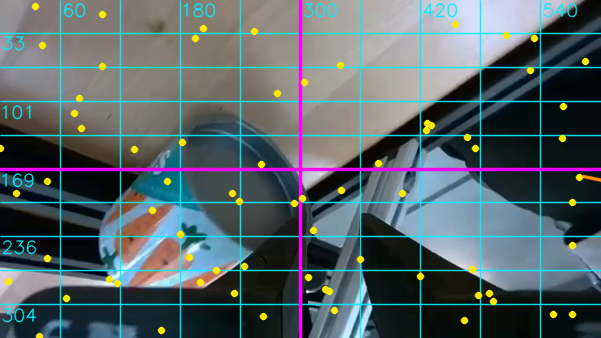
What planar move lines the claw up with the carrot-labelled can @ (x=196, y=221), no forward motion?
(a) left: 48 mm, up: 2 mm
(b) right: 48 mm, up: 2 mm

a

